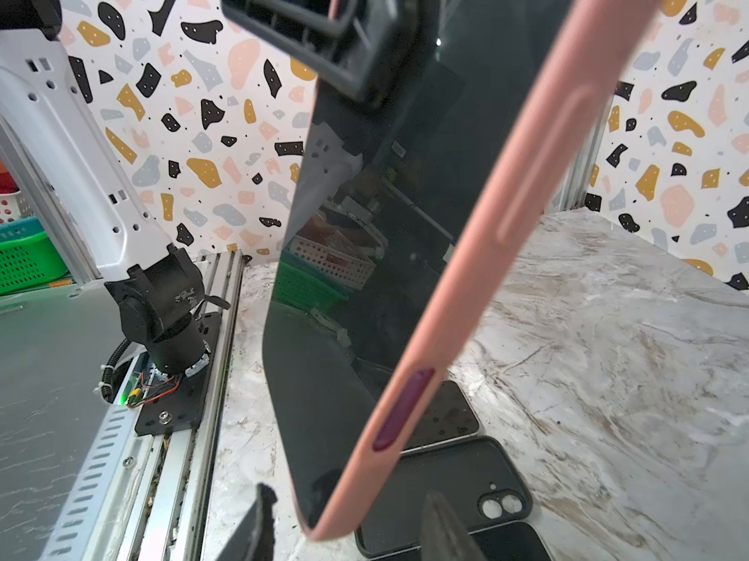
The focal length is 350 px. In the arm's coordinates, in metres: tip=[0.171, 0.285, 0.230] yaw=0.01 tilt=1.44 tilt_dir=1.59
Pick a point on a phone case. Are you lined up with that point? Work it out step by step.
Phone case: pixel (466, 469)
Going straight down, the gripper lands: below the image
Gap right in the image: about 0.098 m
Gap up in the image: about 0.140 m
Image right, in the arm's axes = (cos(yaw), sin(yaw)) = (cos(0.01), sin(0.01)) = (1.000, 0.010)
Image up, in the arm's axes = (-sin(yaw), cos(yaw)) = (-0.010, 1.000)
Move = gap right * image right + gap up * image up = 0.098 * (1.000, 0.010) + 0.140 * (-0.010, 1.000) = (0.097, 0.141) m
New position = tip + move = (0.171, 0.285) + (0.097, 0.141) = (0.268, 0.426) m
Length of the move = sqrt(0.097^2 + 0.141^2) = 0.171 m
Lined up (within 0.02 m)? 0.171 >= 0.02, so no
